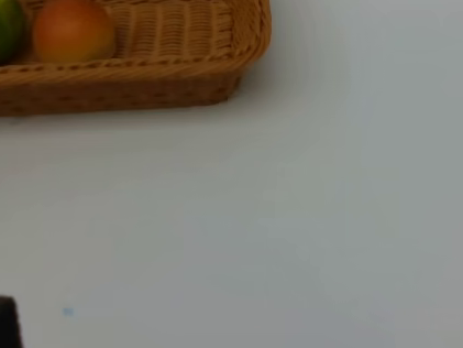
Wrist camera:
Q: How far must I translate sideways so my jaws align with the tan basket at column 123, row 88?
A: Left by 10.2 cm
